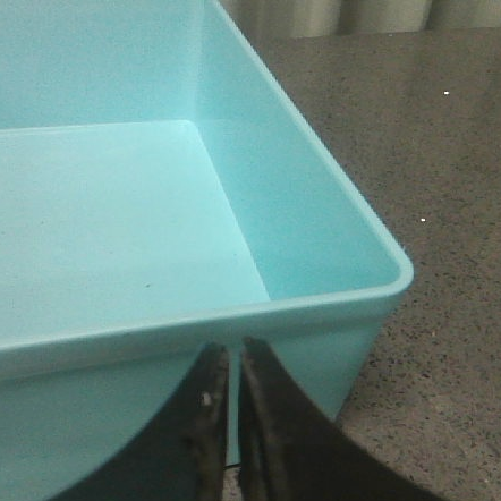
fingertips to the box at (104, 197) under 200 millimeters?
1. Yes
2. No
2
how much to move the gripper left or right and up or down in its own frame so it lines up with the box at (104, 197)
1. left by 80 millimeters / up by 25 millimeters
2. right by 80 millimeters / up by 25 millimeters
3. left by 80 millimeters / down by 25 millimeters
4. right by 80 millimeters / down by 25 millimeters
3
